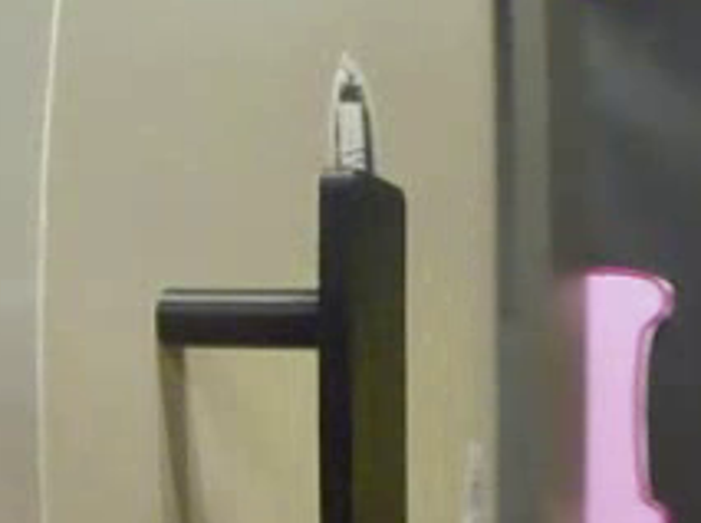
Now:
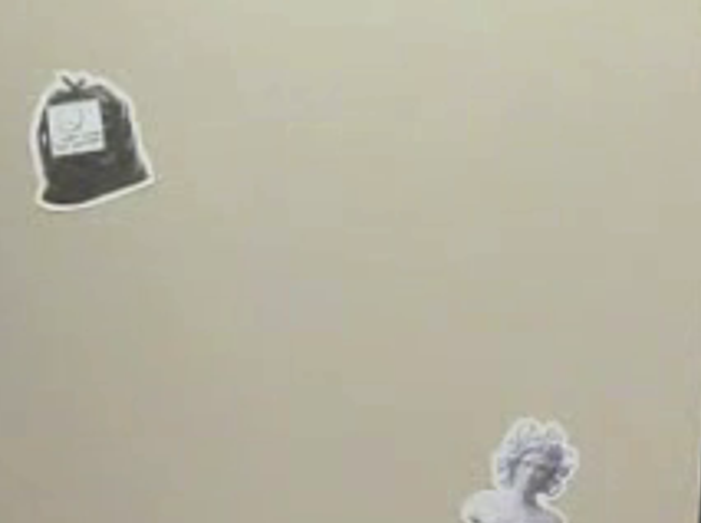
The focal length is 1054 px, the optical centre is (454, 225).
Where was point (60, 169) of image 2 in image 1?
moved
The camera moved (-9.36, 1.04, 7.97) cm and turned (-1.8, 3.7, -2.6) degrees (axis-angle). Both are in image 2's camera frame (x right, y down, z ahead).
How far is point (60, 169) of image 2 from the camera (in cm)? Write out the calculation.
Match in image 1: it moved, so can't triangulate
Estimated depth ≈ 32.5 cm
